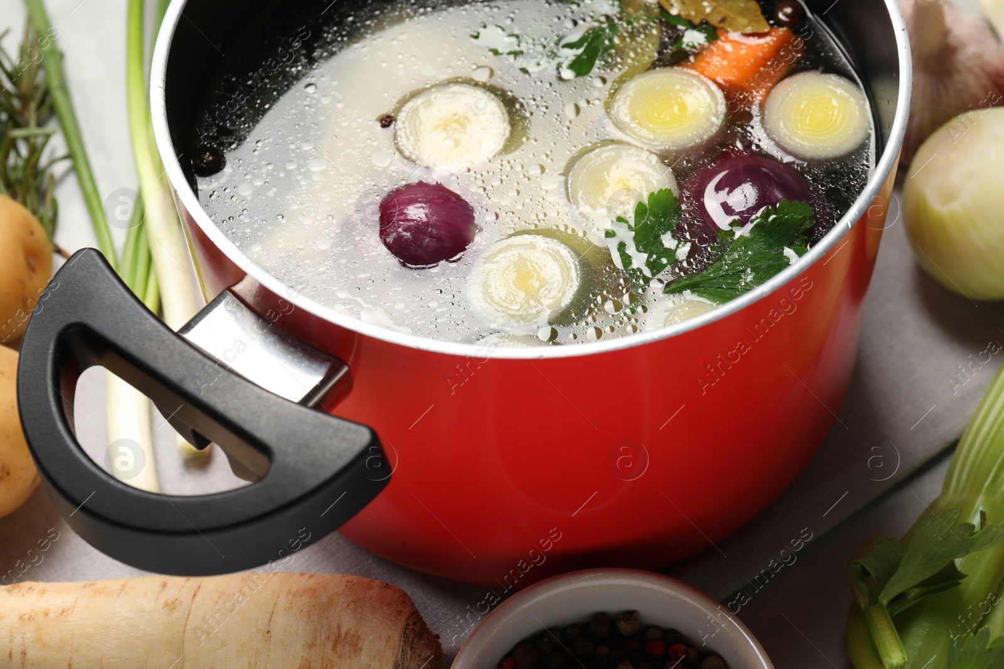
Query: I'm curious how wide the sliced leek round located at 669,110 is.
A. 3.3 cm B. 7.0 cm
Result: A
Query: For the black pot handle and the green parsley leaf located at 751,252, which is farther from the camera?
A. the green parsley leaf B. the black pot handle
Result: A
